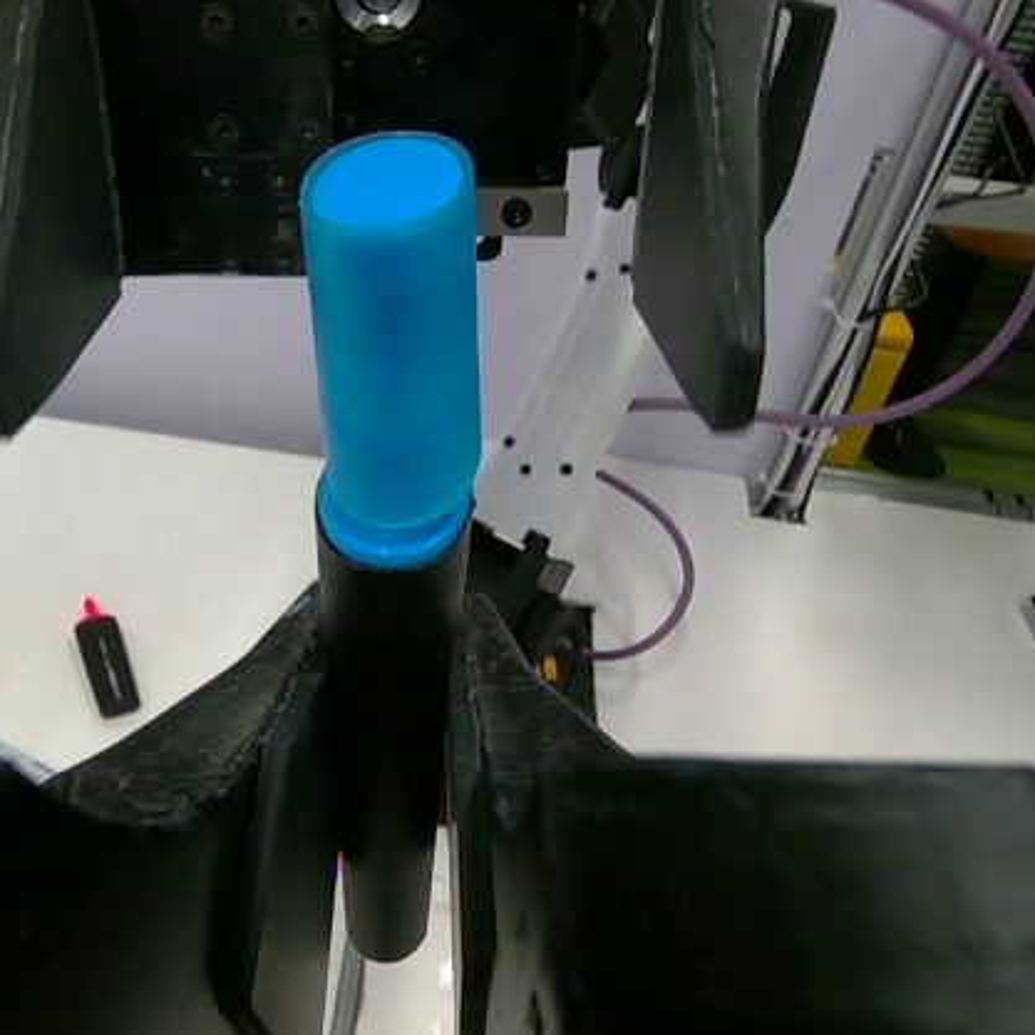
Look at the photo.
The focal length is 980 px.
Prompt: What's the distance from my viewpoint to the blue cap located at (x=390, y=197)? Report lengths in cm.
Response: About 8.4 cm

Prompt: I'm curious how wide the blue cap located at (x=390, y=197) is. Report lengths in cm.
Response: About 1.5 cm

